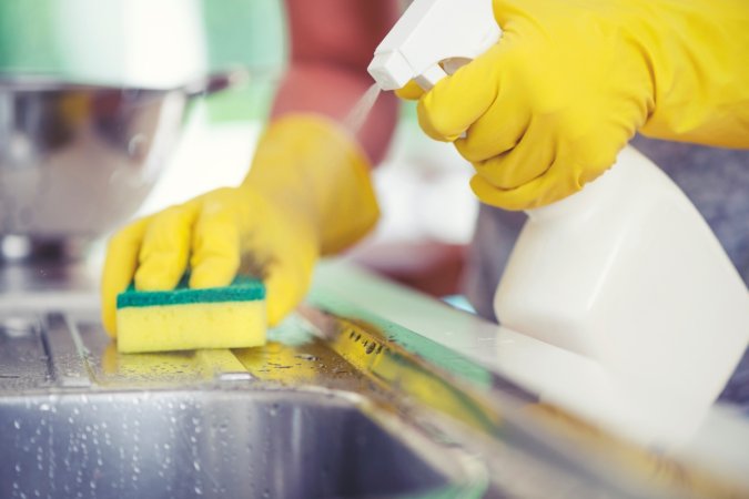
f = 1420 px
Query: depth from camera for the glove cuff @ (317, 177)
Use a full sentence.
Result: Seen from the camera, the glove cuff @ (317, 177) lies at a depth of 42 inches.
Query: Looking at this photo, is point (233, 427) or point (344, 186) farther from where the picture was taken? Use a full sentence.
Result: In terms of distance to the camera, between point (233, 427) and point (344, 186) the larger belongs to point (344, 186).
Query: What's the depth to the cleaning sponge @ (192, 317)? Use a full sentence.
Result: The range from the camera to the cleaning sponge @ (192, 317) is 33 inches.
